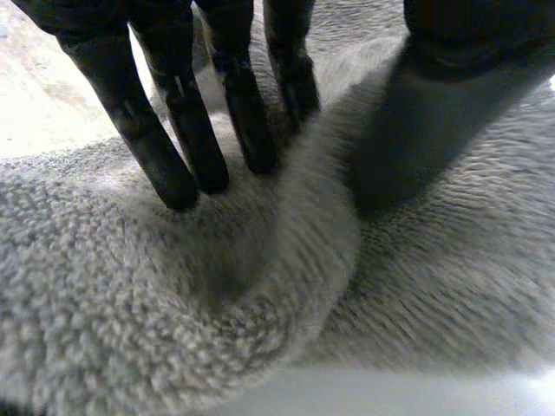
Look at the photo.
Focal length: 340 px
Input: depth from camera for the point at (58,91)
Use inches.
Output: Roughly 22.1 in.
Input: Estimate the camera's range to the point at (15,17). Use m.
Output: Roughly 0.511 m.
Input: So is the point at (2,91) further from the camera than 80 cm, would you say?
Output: No.
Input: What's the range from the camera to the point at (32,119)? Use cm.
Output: Roughly 54.6 cm.
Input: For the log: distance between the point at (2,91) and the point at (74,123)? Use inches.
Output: Roughly 4.0 in.
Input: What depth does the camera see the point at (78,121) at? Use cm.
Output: Roughly 58.6 cm.
